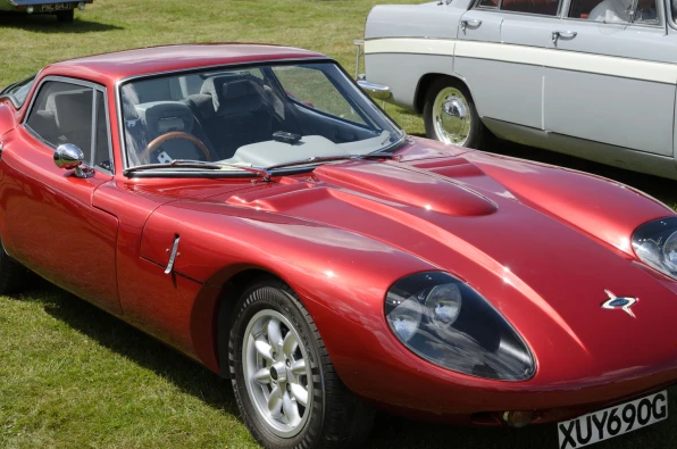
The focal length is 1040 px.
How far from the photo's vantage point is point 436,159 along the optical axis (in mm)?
4595

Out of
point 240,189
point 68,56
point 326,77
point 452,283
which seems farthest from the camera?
point 68,56

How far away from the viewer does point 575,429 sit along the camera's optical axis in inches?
131

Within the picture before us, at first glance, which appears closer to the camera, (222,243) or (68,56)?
(222,243)

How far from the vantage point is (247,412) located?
3813mm

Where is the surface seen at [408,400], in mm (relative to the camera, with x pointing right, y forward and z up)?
(217, 3212, -547)

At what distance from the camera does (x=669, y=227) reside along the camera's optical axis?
13.0 ft

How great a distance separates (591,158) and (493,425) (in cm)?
427

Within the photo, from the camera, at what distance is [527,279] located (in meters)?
3.46

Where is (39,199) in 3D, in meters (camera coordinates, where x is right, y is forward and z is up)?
(-1.37, 4.77, 0.11)

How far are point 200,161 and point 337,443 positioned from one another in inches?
58.1

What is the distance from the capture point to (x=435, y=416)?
329cm

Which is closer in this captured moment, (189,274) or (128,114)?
(189,274)

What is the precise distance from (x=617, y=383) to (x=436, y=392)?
22.4 inches

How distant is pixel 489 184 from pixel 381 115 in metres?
0.93

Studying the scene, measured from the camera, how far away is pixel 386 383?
320 cm

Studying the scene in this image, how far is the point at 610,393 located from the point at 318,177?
158cm

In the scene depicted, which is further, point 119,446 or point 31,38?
point 31,38

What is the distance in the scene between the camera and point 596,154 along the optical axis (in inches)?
278

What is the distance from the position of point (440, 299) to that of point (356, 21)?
14.5 metres

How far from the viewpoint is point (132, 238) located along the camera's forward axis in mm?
4122

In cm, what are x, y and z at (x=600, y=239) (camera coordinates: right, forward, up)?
(99, 389, -6)

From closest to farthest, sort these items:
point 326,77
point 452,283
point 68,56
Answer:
point 452,283
point 326,77
point 68,56
